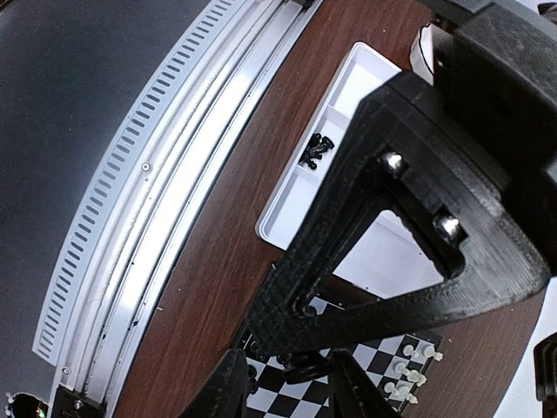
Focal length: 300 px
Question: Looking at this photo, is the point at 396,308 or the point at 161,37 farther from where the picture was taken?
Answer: the point at 161,37

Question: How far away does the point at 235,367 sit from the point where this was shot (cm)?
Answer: 8.2 centimeters

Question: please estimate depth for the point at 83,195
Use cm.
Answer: 27.7 centimeters

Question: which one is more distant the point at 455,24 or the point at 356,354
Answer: the point at 356,354

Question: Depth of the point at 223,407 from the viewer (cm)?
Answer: 6.4 centimeters

